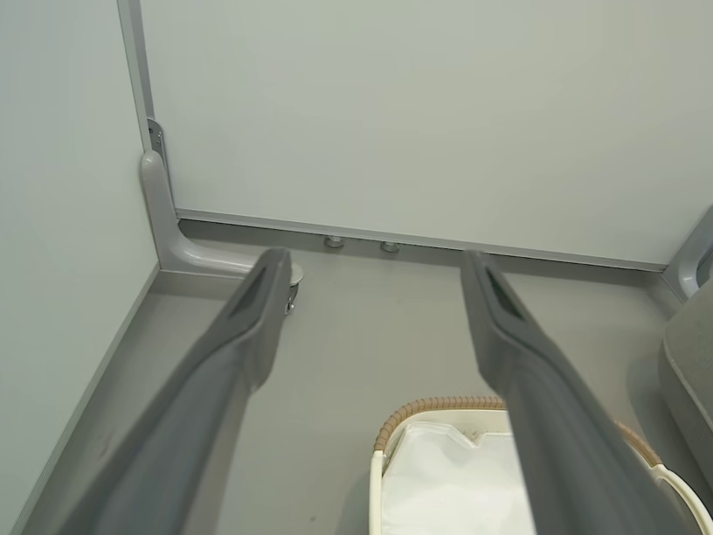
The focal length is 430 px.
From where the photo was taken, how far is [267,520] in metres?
0.488

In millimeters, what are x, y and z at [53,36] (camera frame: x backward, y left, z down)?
(-330, 250, -191)

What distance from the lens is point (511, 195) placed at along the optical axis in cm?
71.7

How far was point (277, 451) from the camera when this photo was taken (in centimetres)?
54.6

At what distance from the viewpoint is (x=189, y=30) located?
540mm

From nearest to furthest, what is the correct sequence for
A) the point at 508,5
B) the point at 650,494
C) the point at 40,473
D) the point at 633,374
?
the point at 650,494 → the point at 40,473 → the point at 508,5 → the point at 633,374

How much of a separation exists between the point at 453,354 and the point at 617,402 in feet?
0.861

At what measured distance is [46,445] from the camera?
0.412 m

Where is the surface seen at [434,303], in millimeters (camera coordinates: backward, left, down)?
(-768, -143, 63)

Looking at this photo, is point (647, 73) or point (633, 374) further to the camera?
point (633, 374)

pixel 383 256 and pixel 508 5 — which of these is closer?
pixel 508 5

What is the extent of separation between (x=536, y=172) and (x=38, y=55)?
2.181 feet

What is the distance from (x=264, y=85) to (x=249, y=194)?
191 mm

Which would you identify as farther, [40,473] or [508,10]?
[508,10]

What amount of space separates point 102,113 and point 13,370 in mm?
256

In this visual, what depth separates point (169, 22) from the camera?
53.4 cm

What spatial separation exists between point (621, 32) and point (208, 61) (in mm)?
571

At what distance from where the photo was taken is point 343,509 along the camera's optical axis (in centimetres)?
50.8

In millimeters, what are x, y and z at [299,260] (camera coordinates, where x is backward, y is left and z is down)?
(-804, 106, -14)

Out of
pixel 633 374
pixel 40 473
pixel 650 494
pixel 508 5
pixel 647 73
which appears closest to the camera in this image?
pixel 650 494

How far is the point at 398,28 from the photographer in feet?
1.773

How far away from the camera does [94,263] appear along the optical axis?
18.00 inches

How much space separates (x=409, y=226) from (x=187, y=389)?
0.708m
